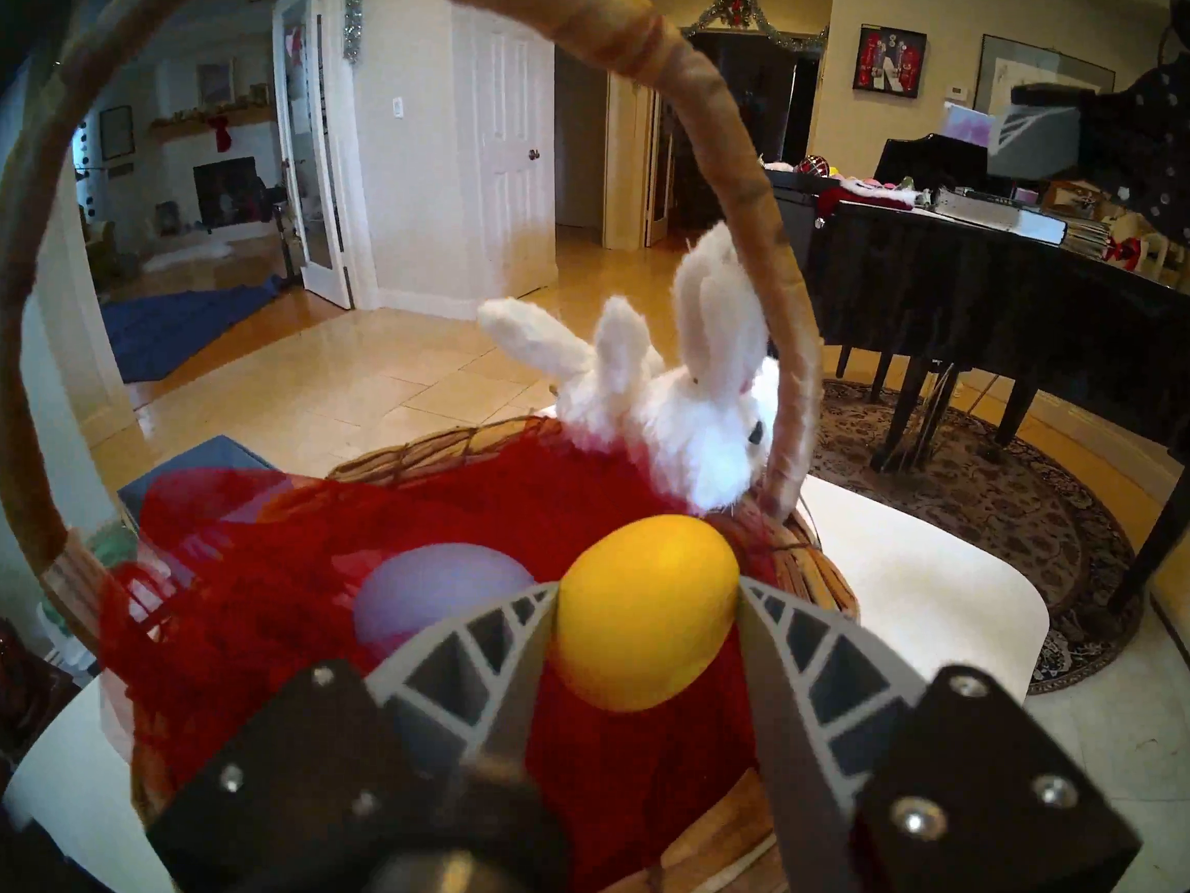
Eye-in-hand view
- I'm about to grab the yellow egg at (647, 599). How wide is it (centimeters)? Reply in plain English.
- The real width of the yellow egg at (647, 599) is roughly 4.2 cm.
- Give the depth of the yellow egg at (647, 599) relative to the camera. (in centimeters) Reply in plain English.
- In camera coordinates, the yellow egg at (647, 599) has a depth of 11.1 cm.
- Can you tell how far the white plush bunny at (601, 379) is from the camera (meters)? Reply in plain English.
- Along the camera's viewing axis, the white plush bunny at (601, 379) is 0.196 m out.
